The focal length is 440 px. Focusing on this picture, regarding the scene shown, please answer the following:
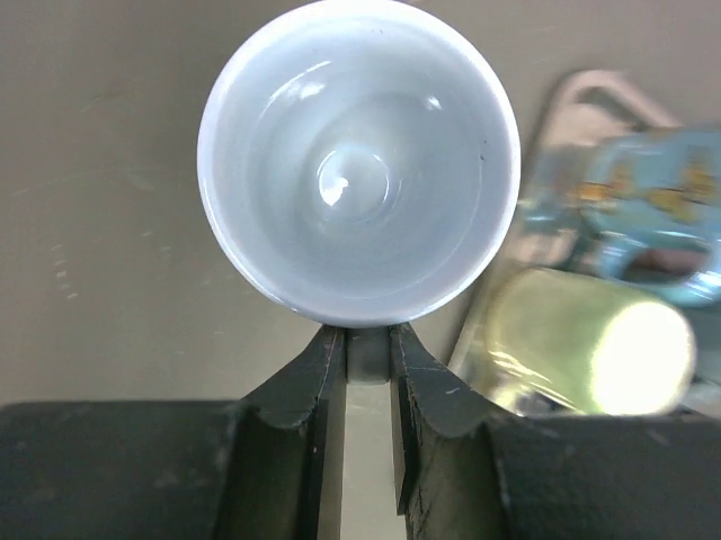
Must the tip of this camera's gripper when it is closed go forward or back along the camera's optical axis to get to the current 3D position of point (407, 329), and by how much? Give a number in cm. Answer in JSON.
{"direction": "back", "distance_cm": 2.1}

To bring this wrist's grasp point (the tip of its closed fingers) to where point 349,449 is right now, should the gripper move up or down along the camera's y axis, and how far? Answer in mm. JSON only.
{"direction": "down", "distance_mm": 102}

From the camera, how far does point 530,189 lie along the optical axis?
0.311 m

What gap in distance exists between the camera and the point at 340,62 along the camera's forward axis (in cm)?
11.5

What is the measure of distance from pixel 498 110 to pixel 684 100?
34.8 centimetres

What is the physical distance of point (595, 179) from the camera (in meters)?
0.322

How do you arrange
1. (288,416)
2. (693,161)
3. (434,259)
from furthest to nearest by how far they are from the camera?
(693,161)
(434,259)
(288,416)

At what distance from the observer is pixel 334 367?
0.099 m

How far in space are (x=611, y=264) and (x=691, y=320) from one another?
0.200 feet

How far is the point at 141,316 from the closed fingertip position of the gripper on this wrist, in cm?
15.6

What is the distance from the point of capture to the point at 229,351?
26.1 centimetres

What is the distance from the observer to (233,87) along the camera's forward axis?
10.4 cm

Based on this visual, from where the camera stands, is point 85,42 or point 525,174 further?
point 525,174

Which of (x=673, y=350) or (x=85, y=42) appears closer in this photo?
(x=85, y=42)

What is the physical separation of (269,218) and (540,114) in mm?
256

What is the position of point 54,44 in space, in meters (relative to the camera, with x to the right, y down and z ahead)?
(-0.152, -0.110, 0.212)

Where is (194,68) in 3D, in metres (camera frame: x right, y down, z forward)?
(-0.092, -0.109, 0.234)

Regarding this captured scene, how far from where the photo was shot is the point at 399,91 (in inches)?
4.83

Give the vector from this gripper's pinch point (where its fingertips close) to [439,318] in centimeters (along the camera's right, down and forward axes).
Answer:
(5.0, 1.4, 15.6)

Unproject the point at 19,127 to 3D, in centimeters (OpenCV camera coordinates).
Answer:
(-16.9, -7.0, 21.2)

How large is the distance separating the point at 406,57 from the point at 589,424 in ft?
0.342

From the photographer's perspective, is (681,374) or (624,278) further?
(624,278)

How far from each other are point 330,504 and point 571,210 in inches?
12.30

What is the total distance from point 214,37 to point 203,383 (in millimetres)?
194

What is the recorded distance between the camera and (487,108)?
11.1cm

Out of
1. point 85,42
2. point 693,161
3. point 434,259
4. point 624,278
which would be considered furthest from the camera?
point 624,278

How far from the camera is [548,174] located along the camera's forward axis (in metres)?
0.318
